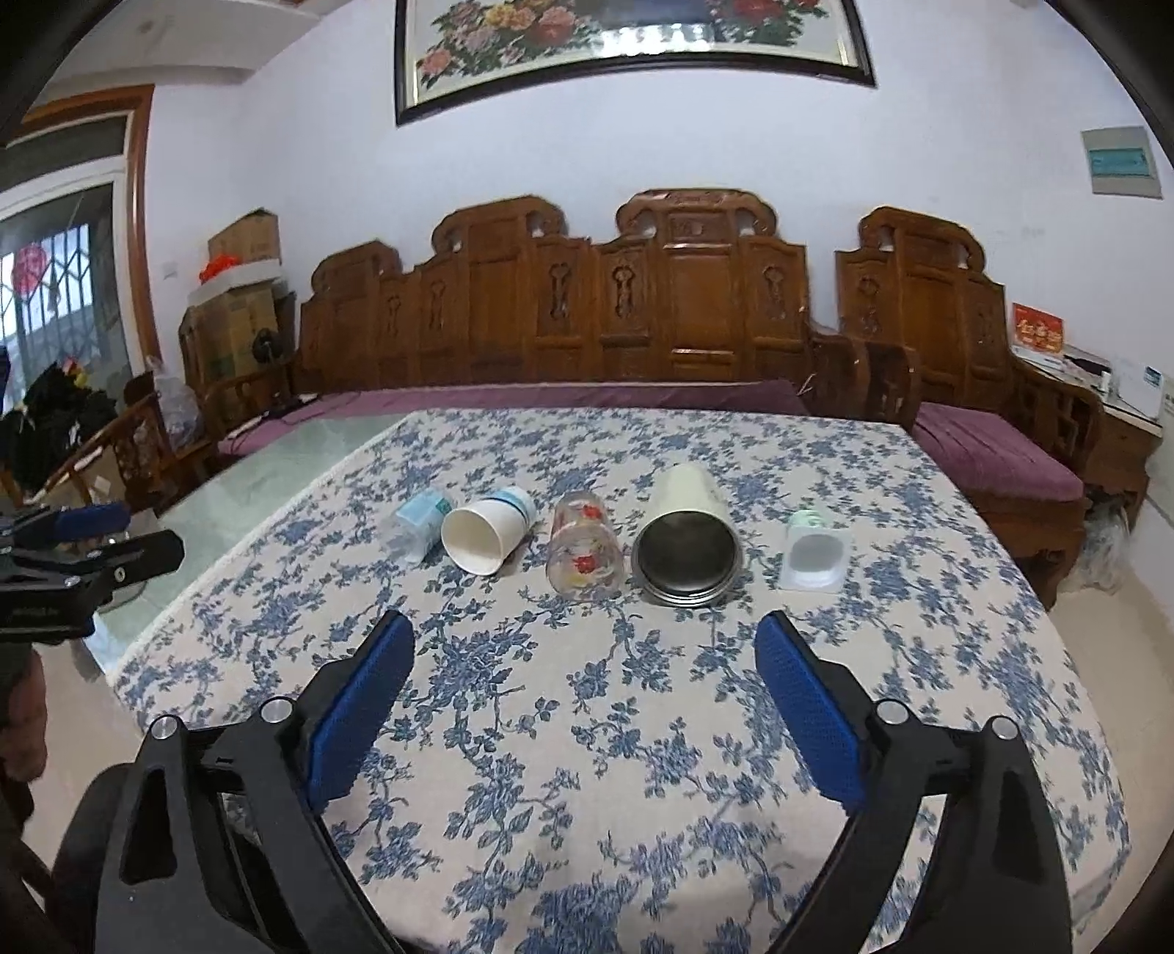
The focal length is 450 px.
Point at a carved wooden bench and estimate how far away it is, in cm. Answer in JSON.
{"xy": [588, 323], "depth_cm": 141.3}
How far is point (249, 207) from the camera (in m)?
1.57
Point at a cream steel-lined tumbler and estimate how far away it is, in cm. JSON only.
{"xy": [688, 536], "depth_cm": 38.0}
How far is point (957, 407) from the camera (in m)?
1.05
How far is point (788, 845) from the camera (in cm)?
17.7
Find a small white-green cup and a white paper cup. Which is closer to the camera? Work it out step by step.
Small white-green cup: pixel (813, 552), depth ≈ 35.3 cm
White paper cup: pixel (485, 538), depth ≈ 41.3 cm
Comparison: 35.3 < 41.3
Closer: small white-green cup
